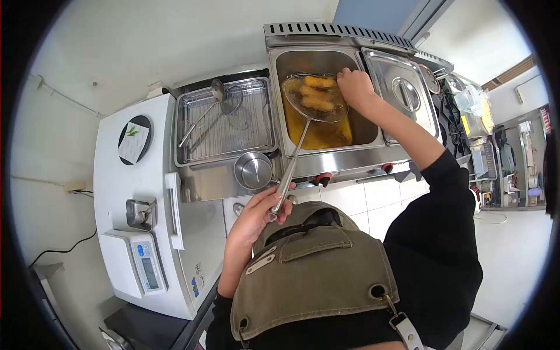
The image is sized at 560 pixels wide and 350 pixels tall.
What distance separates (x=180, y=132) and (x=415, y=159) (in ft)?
2.555

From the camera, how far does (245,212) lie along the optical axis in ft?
0.977

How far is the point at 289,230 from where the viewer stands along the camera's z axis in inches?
18.06

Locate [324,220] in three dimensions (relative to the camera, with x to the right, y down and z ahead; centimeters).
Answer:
(10.7, 12.5, 45.9)

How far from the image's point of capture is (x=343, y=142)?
1.760ft

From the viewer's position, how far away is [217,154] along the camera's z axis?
0.693 m

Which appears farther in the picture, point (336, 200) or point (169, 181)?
point (336, 200)

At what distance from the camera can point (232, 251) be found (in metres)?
0.297

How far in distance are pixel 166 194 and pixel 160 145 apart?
0.602 ft

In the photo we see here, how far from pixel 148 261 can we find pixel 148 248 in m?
0.051

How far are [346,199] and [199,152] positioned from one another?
3.813 ft

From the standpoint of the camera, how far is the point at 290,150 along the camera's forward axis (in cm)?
39.6

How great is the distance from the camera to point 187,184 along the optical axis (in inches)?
26.13

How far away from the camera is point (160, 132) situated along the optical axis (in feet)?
1.775

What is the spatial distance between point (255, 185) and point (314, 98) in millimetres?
396

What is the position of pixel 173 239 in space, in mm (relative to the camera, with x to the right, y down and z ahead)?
(-400, 240, 526)

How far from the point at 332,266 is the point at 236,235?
16.8 centimetres

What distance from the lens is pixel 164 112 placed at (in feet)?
1.810

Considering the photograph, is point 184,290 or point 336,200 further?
point 336,200

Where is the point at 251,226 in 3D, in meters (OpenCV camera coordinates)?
(-0.056, 0.090, 0.291)
